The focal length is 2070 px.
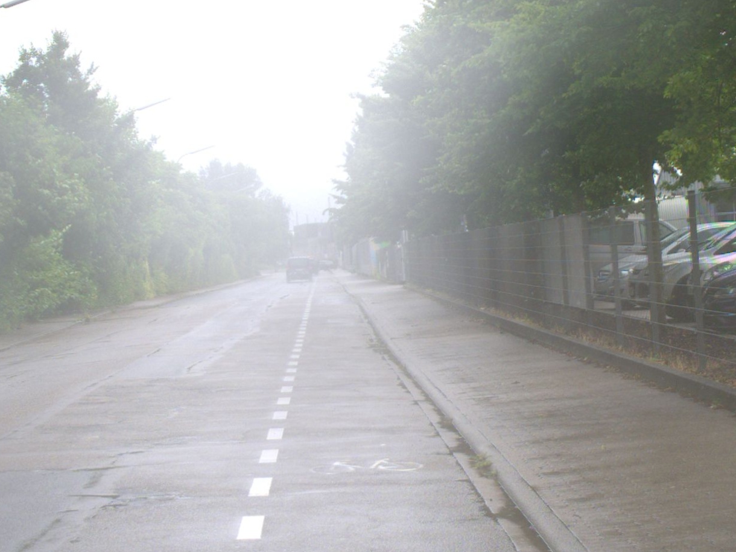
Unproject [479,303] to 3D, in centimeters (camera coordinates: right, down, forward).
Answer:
(253, 61, 4692)

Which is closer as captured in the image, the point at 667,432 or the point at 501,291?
the point at 667,432

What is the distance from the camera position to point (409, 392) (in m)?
21.5

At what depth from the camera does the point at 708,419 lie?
51.3 ft

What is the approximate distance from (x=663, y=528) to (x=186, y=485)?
13.5 ft

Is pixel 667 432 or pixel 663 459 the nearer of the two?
pixel 663 459

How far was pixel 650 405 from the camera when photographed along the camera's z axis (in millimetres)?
17429

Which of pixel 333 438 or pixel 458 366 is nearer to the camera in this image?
pixel 333 438

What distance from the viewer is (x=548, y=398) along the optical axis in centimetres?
1885

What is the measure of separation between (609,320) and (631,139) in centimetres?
226

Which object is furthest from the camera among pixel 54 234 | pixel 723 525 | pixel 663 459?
pixel 54 234

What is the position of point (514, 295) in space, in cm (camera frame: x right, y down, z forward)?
(281, 37, 3970)

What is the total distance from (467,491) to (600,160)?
17.4 m

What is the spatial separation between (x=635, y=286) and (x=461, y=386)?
276 centimetres

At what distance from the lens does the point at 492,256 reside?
4460cm

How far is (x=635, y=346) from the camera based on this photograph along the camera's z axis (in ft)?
75.9

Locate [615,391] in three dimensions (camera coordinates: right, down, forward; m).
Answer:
(2.27, 1.06, 18.94)

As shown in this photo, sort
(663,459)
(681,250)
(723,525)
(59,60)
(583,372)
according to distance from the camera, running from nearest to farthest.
(723,525) → (663,459) → (681,250) → (583,372) → (59,60)

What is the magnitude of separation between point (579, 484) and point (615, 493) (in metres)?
0.62

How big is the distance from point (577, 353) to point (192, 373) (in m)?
4.80

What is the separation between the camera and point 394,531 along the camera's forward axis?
1113 cm

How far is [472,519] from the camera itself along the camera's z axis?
11.2m

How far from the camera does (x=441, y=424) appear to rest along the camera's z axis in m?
17.2
